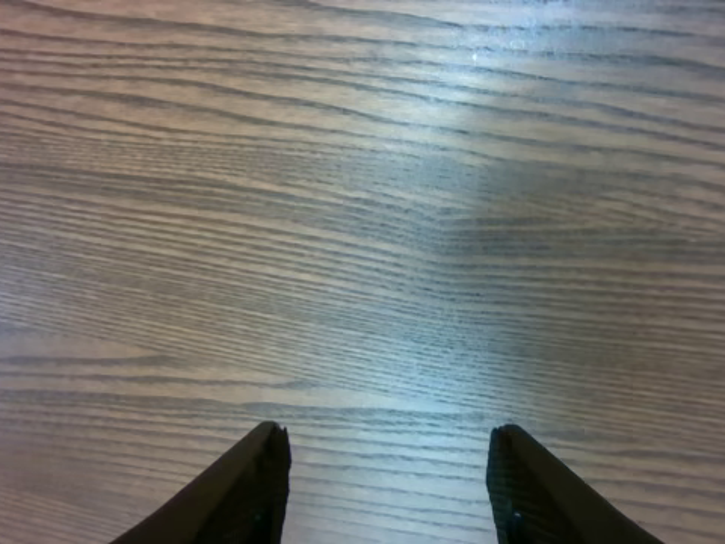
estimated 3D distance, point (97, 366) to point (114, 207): 0.09 metres
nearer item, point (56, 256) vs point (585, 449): point (585, 449)
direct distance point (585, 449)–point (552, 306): 0.07 metres
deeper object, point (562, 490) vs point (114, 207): point (114, 207)
